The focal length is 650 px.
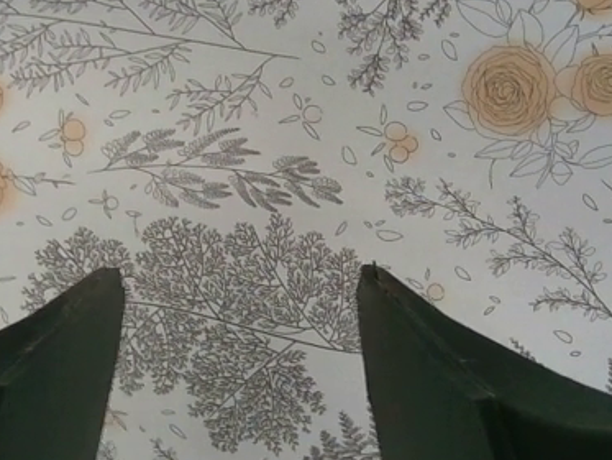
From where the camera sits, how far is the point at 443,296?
290mm

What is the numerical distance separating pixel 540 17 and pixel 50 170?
22.4 cm

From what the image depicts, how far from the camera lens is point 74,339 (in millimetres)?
105

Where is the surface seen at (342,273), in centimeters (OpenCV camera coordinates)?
(1.5, 1.9, 28.7)

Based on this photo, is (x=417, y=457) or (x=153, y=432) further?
(x=153, y=432)

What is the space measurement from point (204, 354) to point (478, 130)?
0.508ft

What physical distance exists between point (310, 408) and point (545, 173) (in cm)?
14.5

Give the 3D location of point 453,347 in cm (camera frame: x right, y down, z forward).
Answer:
(2.1, 1.7, 9.8)

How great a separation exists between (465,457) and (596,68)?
250 mm

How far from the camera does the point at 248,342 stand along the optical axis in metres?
0.288

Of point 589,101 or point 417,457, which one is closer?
point 417,457

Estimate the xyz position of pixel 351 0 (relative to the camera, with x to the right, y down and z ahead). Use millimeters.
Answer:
(20, -99, 278)

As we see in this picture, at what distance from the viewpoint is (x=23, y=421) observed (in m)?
0.081

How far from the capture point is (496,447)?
70 millimetres

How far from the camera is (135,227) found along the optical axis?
0.925ft

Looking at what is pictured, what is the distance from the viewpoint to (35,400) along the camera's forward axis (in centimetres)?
8.6

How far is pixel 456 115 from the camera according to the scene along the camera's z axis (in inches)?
11.17

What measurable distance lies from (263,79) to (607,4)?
151 mm

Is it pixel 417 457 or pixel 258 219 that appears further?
pixel 258 219

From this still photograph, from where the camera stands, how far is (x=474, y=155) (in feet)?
0.936

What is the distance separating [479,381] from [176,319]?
0.713ft
